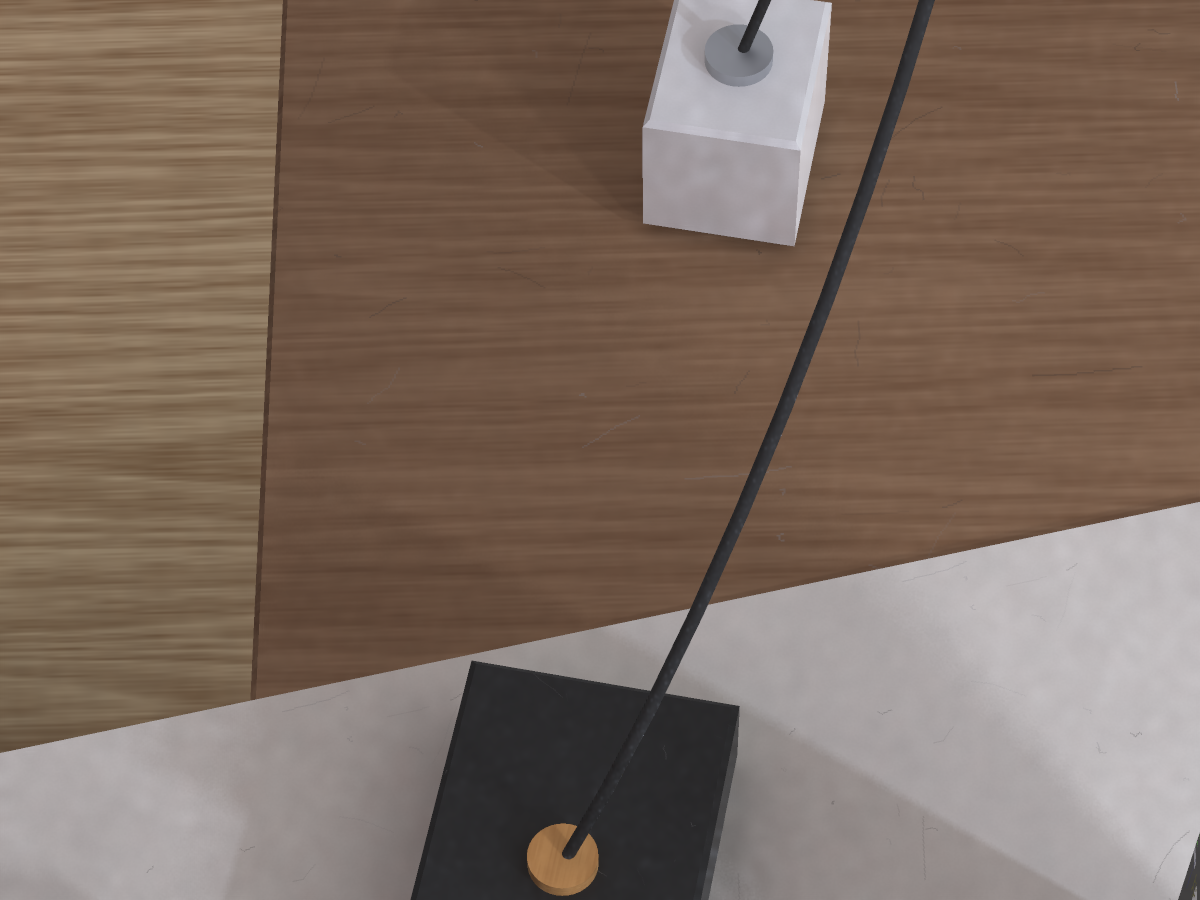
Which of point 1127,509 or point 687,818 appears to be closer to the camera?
point 687,818

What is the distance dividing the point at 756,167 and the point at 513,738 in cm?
22.5

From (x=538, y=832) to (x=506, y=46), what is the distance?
34.0 centimetres

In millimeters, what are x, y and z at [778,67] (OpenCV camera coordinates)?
(60, -128, 1072)

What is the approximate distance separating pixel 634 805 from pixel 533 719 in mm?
42

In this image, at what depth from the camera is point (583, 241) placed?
1.106 metres

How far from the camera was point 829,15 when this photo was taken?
1.088 meters

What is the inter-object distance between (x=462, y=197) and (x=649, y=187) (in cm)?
7.2

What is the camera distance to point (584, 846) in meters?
0.931

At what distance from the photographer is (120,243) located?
211.7cm

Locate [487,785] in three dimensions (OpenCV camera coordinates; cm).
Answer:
(-3.3, 10.0, 94.8)

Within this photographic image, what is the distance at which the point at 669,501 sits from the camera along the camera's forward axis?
1.048 m

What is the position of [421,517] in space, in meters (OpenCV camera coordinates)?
(-0.058, 0.022, 1.045)

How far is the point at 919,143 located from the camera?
1.128 metres

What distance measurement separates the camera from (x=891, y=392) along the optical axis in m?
1.070

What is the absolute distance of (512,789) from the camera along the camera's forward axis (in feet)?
3.109

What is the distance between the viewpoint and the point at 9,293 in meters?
2.095

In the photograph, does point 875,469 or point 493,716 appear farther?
point 875,469

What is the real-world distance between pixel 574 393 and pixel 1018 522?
6.06 inches
